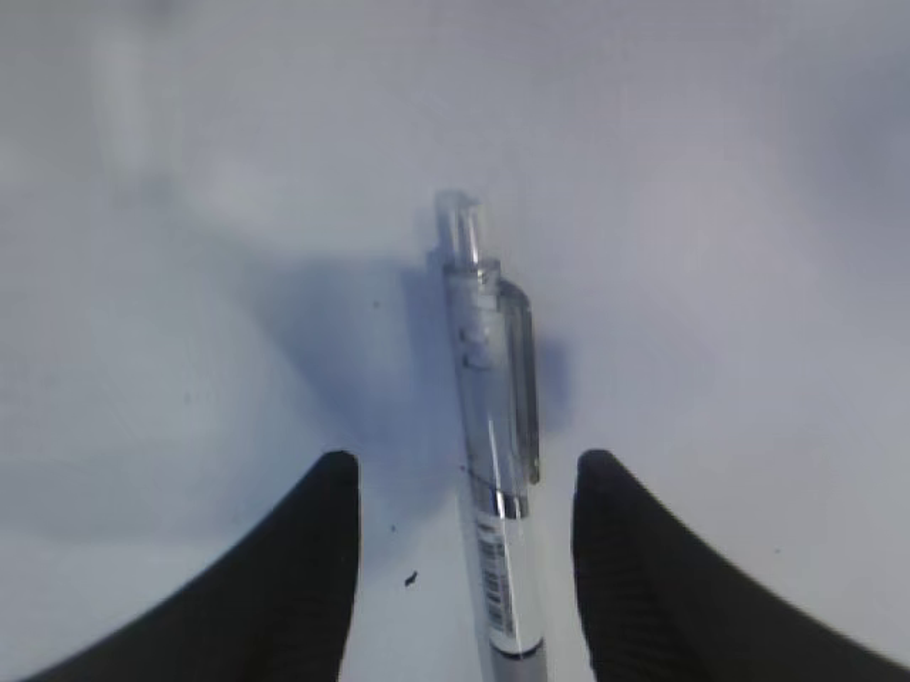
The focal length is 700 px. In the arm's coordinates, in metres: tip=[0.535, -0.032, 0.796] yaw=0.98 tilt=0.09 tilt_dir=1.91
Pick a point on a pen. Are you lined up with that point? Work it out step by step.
Pen: pixel (488, 309)
Spot straight below the gripper: (464, 461)
Gap right in the picture ≈ 0.004 m
Gap up in the picture ≈ 0.030 m
Picture right, in the arm's axes = (cos(yaw), sin(yaw)) = (cos(0.98), sin(0.98)) = (0.557, 0.830)
Picture up, in the arm's axes = (-sin(yaw), cos(yaw)) = (-0.830, 0.557)
Move = gap right · picture right + gap up · picture up = 0.004 · (0.557, 0.830) + 0.030 · (-0.830, 0.557) = (-0.023, 0.020) m
Goal = tip + move = (0.535, -0.032) + (-0.023, 0.020) = (0.512, -0.012) m
Length of the move = √((-0.023)² + 0.020²) = 0.030 m
Lined up (within 0.02 m)? 0.030 ≥ 0.02, so no
